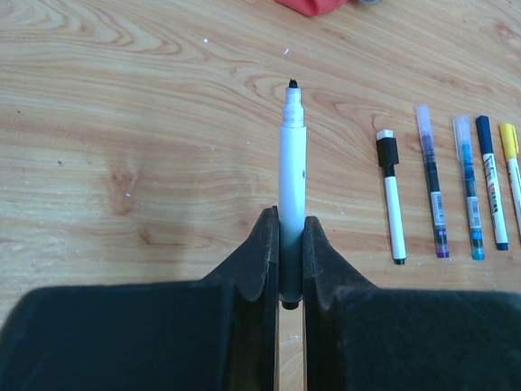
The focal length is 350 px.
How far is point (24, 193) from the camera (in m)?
0.18
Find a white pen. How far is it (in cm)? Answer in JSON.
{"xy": [293, 131], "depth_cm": 11.3}
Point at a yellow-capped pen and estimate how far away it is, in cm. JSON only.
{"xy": [507, 129], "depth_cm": 39.3}
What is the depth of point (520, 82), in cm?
44.7
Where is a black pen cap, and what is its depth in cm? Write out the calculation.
Position in the image: (388, 156)
Opposite edges: (384, 129), (390, 176)
Span in pixels = sqrt((390 - 384)**2 + (176 - 129)**2) = 47 px
True span ~ 4.0 cm
Distance from the camera = focal length * true span / span in pixels = 350 * 4.0 / 47 = 29.8 cm
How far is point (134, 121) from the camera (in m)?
0.21
